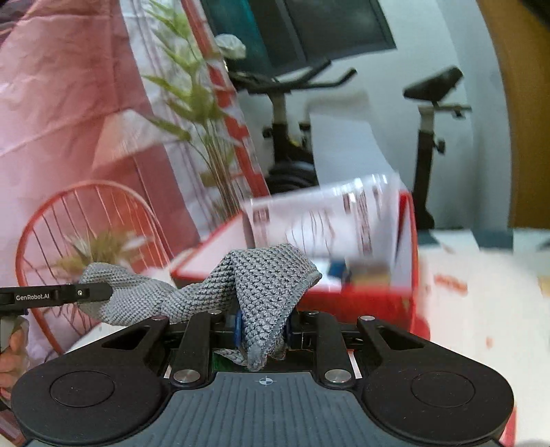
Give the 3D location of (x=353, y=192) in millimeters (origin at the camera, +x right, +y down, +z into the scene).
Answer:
(134, -71, 367)

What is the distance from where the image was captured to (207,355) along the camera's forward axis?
71mm

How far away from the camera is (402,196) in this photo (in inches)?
13.44

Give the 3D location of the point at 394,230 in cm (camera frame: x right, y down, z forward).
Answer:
(18.6, -1.4, 33.6)

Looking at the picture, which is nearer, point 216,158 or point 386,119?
point 216,158

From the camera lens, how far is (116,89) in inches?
19.39

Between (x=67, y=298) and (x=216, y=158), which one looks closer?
(x=67, y=298)

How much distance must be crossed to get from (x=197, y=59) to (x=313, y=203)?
2.277 ft

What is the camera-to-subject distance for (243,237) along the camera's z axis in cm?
46.8

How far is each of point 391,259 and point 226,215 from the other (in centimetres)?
59.5

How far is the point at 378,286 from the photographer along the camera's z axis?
35.7cm

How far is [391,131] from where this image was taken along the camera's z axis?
3.145 feet

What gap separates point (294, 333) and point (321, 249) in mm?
309

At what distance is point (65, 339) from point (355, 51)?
4.982 feet

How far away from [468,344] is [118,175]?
731 mm

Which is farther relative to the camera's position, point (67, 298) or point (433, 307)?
point (433, 307)

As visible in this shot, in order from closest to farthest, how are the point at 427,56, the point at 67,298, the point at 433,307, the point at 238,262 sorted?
the point at 238,262 < the point at 67,298 < the point at 433,307 < the point at 427,56

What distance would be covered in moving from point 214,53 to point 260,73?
62.2 centimetres

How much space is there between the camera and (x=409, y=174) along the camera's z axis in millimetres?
992

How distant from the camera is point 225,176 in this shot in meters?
0.837

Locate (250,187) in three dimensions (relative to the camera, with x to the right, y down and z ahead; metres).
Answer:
(-0.053, -0.192, 0.931)

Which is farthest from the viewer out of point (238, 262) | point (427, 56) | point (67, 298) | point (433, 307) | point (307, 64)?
point (307, 64)

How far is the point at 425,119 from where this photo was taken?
26.12 inches
